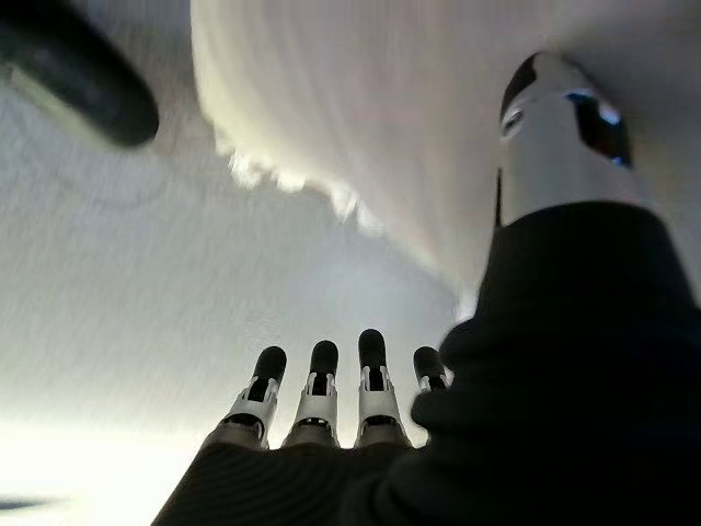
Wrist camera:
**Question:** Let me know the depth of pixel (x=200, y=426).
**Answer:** 45.4 centimetres

